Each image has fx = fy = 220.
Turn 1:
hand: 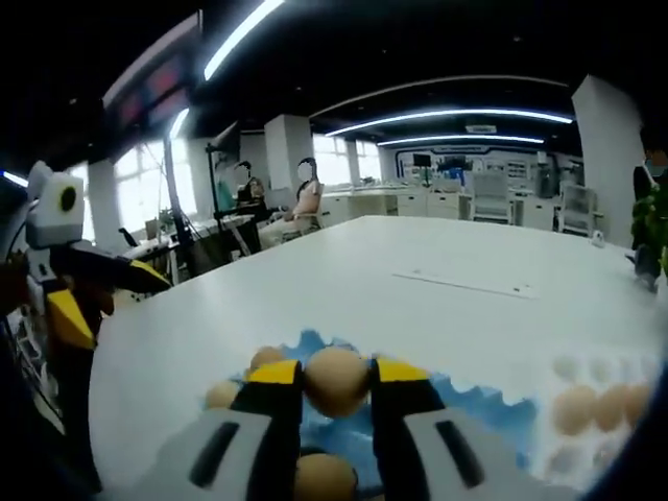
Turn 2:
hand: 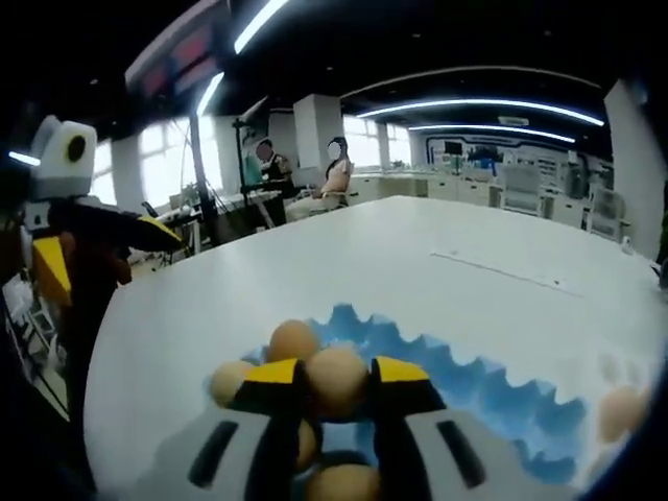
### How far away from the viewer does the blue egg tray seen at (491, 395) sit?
~3.7 in

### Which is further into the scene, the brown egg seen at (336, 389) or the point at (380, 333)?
The point at (380, 333)

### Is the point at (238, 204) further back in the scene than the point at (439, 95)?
No

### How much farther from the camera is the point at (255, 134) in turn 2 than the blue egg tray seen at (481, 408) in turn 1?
53.1 in

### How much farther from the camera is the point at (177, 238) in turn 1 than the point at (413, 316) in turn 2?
16.0 in

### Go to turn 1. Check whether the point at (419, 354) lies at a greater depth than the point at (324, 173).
No

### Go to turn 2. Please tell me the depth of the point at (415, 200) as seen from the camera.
~34.0 in

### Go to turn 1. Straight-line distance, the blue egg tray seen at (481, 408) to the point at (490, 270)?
~12.9 in

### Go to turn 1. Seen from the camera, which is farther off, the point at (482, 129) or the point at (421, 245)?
The point at (482, 129)

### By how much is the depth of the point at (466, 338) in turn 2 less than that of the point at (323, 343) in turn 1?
1.7 in

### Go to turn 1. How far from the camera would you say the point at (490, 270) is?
~14.0 in

